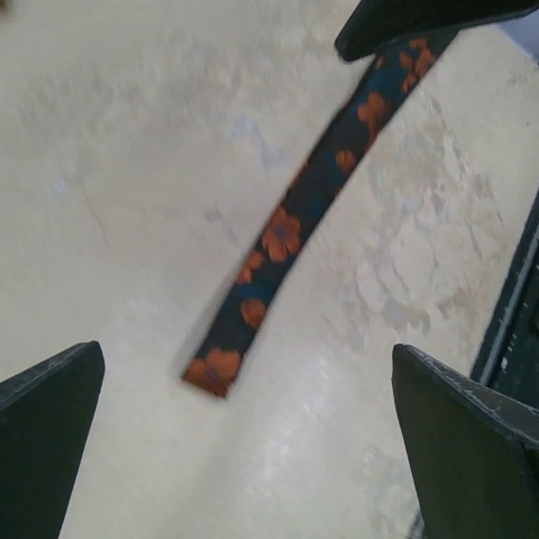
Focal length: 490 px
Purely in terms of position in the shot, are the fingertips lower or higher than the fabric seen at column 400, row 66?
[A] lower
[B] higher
[A]
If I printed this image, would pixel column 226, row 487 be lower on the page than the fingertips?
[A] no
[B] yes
[B]
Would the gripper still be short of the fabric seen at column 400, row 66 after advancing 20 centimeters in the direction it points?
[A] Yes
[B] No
[A]
